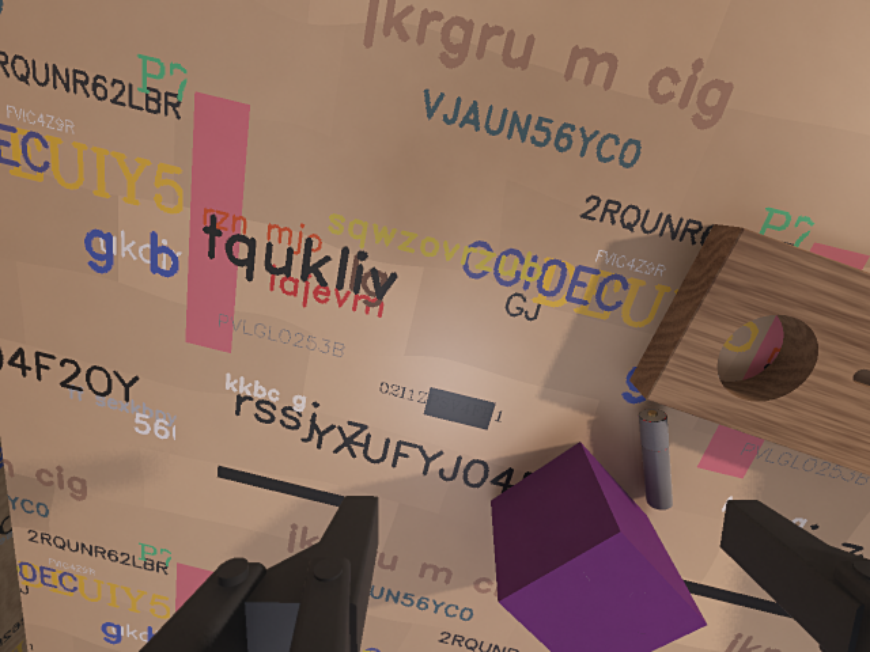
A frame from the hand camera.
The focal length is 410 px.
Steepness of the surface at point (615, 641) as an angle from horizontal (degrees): 0°
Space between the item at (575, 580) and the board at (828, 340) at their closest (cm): 3.5 cm
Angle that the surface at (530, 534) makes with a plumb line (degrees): 0°
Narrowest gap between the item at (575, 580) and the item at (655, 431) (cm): 0.5 cm
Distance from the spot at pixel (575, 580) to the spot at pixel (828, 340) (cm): 12.1 cm
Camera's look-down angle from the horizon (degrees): 72°
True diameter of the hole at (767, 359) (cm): 3.3 cm
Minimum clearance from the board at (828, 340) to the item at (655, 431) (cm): 0.7 cm
